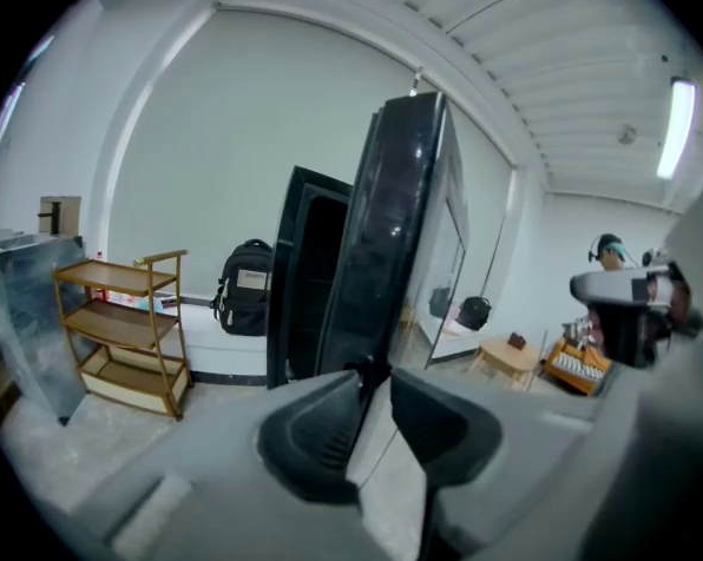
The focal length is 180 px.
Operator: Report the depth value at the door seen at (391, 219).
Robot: about 0.089 m
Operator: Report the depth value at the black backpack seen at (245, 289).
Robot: about 0.780 m
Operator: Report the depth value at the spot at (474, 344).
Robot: about 1.742 m
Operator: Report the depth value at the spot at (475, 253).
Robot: about 1.653 m
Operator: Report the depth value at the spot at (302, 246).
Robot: about 0.242 m
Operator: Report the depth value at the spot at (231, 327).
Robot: about 0.773 m
